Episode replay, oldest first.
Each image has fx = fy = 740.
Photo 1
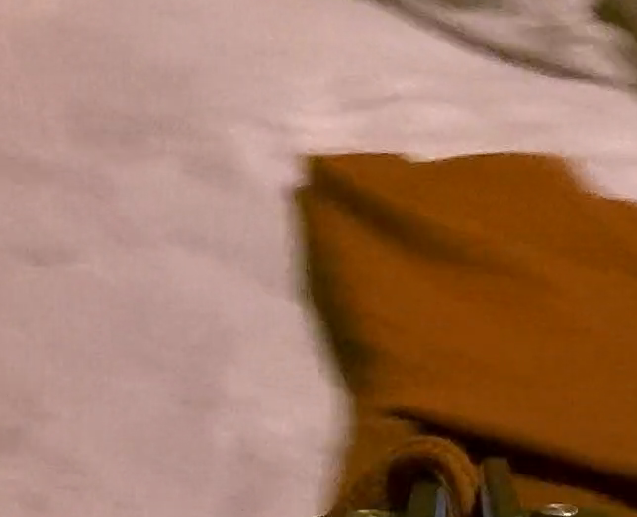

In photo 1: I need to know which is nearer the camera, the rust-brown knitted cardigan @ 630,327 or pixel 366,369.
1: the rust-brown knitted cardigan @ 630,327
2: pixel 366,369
2

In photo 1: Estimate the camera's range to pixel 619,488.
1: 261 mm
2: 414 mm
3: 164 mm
1

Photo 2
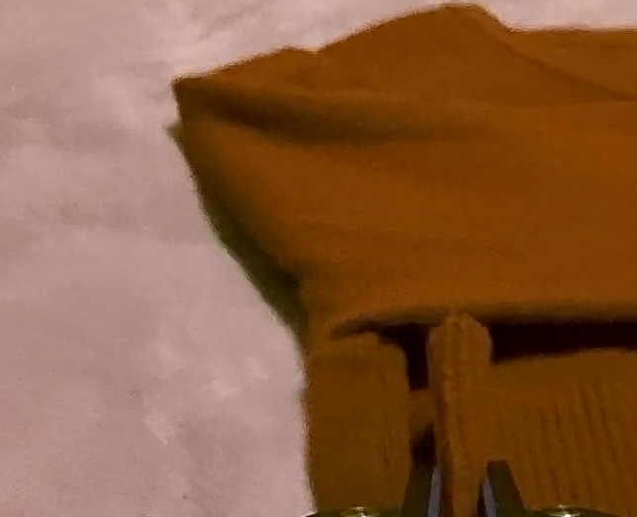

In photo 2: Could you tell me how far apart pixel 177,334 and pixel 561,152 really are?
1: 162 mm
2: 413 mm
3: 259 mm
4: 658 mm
1

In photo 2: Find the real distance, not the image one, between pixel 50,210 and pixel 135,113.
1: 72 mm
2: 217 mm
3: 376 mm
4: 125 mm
1

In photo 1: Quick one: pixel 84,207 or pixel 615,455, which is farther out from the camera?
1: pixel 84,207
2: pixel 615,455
1

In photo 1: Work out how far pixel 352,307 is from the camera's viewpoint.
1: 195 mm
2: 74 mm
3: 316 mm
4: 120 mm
3

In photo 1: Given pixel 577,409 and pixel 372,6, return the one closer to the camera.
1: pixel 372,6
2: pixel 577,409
2

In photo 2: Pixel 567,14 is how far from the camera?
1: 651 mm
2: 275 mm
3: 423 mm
3

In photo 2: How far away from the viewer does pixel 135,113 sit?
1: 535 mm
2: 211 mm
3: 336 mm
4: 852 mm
3

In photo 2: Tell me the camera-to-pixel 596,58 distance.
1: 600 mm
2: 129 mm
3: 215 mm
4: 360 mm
4

